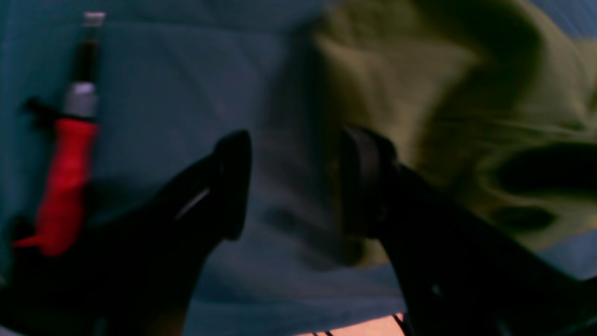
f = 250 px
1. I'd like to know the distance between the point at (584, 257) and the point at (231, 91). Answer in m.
0.295 m
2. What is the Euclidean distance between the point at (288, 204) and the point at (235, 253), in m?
Best guess: 0.050 m.
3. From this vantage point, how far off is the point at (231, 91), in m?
0.158 m or so.
